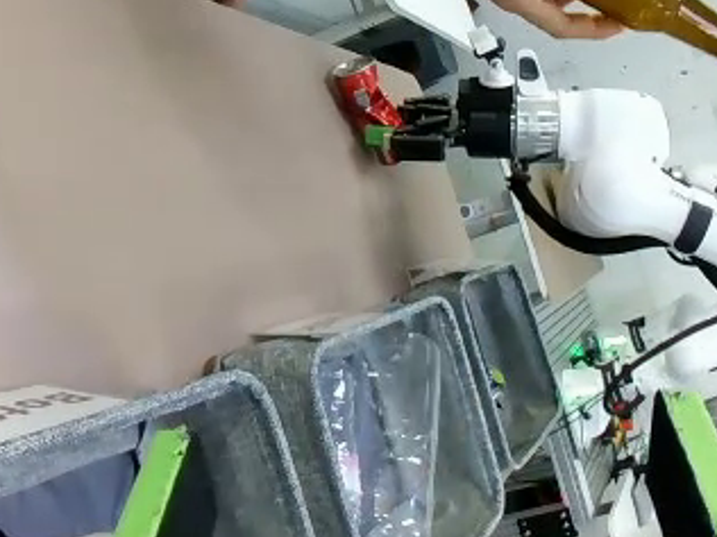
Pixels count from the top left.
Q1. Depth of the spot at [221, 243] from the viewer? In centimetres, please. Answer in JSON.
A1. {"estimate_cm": 63.7}

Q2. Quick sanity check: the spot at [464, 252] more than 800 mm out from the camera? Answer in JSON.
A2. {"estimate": true}

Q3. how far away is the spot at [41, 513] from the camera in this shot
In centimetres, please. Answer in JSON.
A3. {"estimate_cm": 39.5}

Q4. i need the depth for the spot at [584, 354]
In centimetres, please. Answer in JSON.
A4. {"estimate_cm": 251.7}

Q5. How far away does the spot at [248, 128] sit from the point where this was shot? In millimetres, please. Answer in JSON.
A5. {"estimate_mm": 728}

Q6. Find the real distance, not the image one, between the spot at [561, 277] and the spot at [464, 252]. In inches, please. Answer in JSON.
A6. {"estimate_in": 48.1}

